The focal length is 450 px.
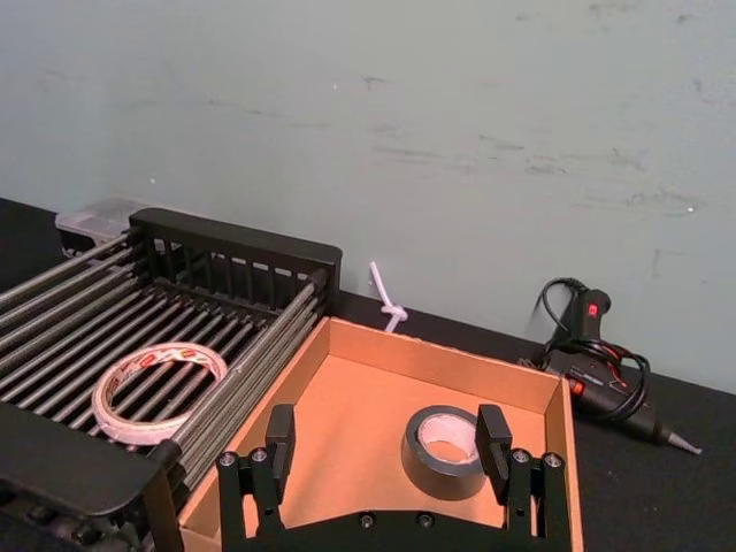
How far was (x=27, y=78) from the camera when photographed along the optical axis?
55.1 centimetres

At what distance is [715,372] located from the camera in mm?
427

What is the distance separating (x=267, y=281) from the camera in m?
0.431

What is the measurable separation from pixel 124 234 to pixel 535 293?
39.7 centimetres

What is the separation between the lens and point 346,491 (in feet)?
0.975

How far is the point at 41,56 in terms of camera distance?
1.730ft

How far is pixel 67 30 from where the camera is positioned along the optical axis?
498mm

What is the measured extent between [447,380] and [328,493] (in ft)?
0.456

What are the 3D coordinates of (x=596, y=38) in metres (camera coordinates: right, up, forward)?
(0.173, 0.187, 0.344)

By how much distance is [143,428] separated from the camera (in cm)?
29.3

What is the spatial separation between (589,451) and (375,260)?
10.39 inches

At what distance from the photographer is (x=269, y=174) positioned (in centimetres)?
48.5

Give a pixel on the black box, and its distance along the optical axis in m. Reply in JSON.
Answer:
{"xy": [237, 248], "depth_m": 0.404}

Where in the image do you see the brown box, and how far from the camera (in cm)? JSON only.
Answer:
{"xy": [345, 401], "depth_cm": 36.6}

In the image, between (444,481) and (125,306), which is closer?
(444,481)

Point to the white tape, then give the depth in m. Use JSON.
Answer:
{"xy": [159, 390], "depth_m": 0.346}

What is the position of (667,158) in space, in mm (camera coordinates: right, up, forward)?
(241, 101, 364)

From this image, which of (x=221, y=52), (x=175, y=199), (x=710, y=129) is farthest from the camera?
(x=175, y=199)

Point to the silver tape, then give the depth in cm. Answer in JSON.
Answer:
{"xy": [446, 449], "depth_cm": 33.1}

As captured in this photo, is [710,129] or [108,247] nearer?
[710,129]

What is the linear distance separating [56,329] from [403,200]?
324 millimetres
